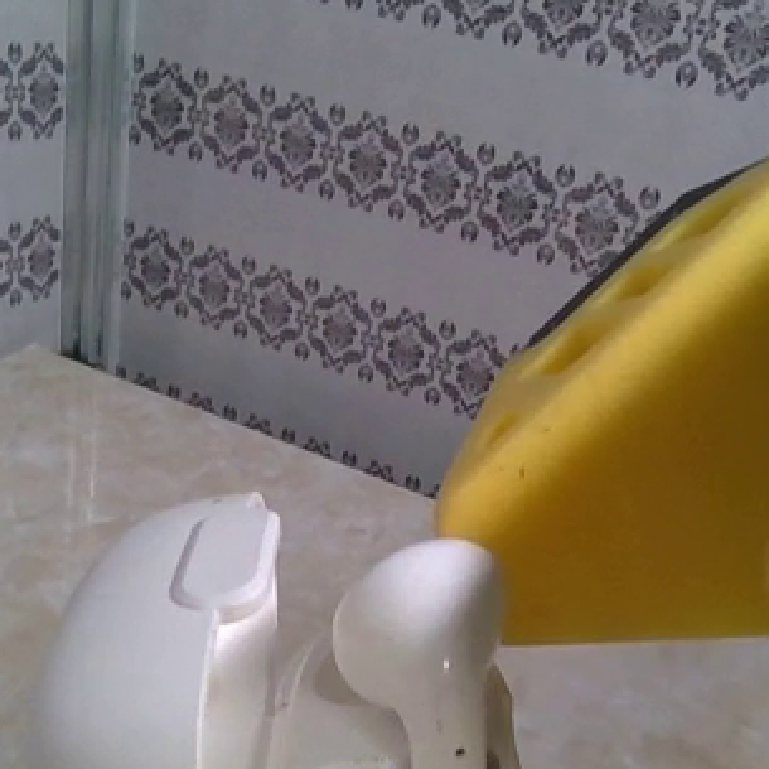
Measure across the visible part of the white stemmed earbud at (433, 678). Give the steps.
Real size ≈ 1.1 cm
Edge pixels: (346, 678), (487, 678)
Apparent size = 487 - 346 = 141 px
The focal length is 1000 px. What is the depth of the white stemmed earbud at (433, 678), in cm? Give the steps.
Depth = focal length × real size / apparent size = 1000 × 1.1 / 141 = 7.8 cm
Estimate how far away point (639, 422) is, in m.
0.098
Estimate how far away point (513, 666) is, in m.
0.575
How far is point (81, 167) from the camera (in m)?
0.814
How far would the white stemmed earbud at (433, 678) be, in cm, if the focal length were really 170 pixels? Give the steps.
Depth = focal length × real size / apparent size = 170 × 1.1 / 141 = 1.3 cm
